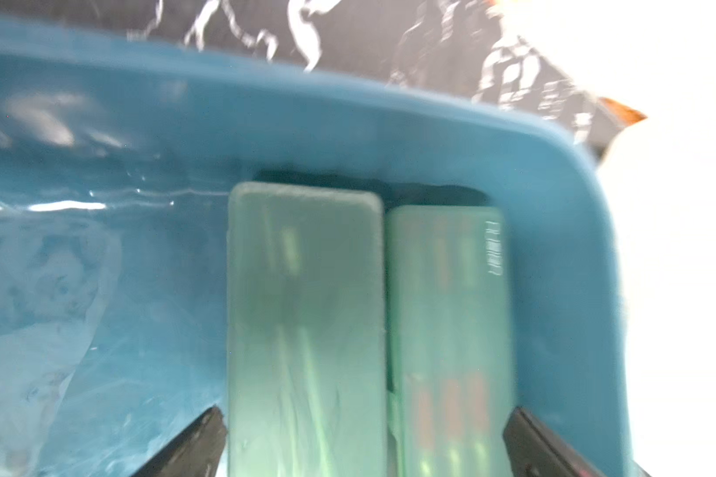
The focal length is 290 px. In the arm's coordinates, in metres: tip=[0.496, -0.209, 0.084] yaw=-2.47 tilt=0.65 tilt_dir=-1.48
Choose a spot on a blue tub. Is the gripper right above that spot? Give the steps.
Blue tub: at (562, 274)
Going straight down, the gripper lands at: (339, 387)
Offset right in the picture: about 0.099 m
Offset up in the picture: about 0.045 m
Picture right, in the arm's axes = (cos(yaw), sin(yaw)) = (cos(-2.47), sin(-2.47)) = (-0.783, -0.622)
Picture up, in the arm's axes = (-sin(yaw), cos(yaw)) = (0.622, -0.783)
Move = offset right * picture right + offset up * picture up = 0.099 * (-0.783, -0.622) + 0.045 * (0.622, -0.783) = (-0.050, -0.097) m
New position = tip + move = (0.496, -0.209) + (-0.050, -0.097) = (0.446, -0.306) m
Distance to move = sqrt((-0.050)^2 + (-0.097)^2) = 0.109 m
Lined up (within 0.02 m)? 0.109 >= 0.02, so no
